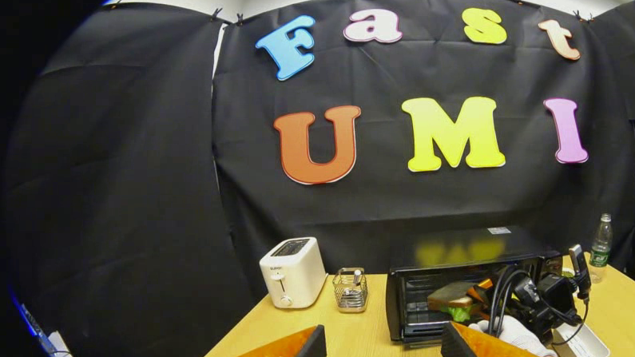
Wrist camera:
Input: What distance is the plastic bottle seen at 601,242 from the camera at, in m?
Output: 0.310 m.
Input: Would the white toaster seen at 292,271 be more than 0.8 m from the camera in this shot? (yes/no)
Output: No.
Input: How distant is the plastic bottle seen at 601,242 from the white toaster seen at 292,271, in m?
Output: 0.806 m.
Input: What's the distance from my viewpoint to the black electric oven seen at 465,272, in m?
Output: 0.335 m.
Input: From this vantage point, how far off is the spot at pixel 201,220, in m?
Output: 0.820 m.
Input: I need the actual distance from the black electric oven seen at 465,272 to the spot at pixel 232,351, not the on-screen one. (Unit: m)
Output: 0.519 m.
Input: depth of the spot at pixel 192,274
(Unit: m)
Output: 0.734 m.
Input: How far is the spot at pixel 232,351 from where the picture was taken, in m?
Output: 0.419 m.
